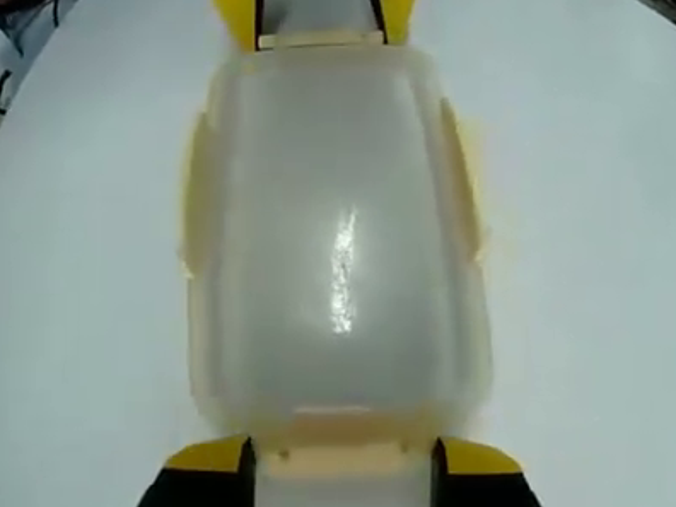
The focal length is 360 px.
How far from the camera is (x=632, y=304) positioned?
0.132m

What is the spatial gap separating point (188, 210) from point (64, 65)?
190mm

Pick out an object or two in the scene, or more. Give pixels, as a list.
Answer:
- clear plastic food container (337,239)

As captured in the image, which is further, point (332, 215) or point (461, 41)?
point (461, 41)

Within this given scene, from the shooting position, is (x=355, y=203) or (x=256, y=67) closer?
(x=355, y=203)

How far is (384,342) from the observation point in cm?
12.5

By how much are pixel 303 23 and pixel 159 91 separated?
91mm

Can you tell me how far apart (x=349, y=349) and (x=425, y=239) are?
0.051 metres

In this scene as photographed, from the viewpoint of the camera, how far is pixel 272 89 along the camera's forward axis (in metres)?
0.161

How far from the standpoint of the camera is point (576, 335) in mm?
129

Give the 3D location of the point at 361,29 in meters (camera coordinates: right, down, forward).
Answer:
(0.013, -0.128, 0.177)

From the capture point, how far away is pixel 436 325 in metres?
0.128

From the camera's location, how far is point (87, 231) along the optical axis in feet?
0.464

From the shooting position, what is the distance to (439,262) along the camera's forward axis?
13.5 cm

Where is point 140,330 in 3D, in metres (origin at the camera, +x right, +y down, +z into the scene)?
(-0.081, 0.031, 0.129)

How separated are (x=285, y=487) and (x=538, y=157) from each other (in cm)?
18.3

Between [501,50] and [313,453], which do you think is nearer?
[313,453]

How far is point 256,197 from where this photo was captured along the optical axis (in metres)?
0.144
